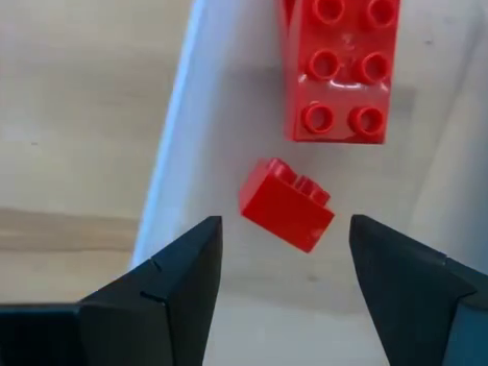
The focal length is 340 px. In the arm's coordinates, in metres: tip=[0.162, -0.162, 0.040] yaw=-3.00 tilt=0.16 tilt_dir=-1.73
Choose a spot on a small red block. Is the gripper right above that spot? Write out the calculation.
Small red block: pixel (287, 204)
Where the gripper would land: (288, 212)
Error right in the image ≈ 0.000 m
Error up in the image ≈ 0.003 m
Image right, in the arm's axes = (cos(yaw), sin(yaw)) = (cos(-3.00), sin(-3.00)) = (-0.990, -0.141)
Image up, in the arm's axes = (-sin(yaw), cos(yaw)) = (0.141, -0.990)
Move = error right * image right + error up * image up = 0.000 * (-0.990, -0.141) + 0.003 * (0.141, -0.990) = (0.000, -0.003) m
New position = tip + move = (0.162, -0.162) + (0.000, -0.003) = (0.162, -0.165) m
Distance to move = sqrt(0.000^2 + (-0.003)^2) = 0.003 m
Lined up (within 0.02 m)? 0.003 < 0.02, so yes
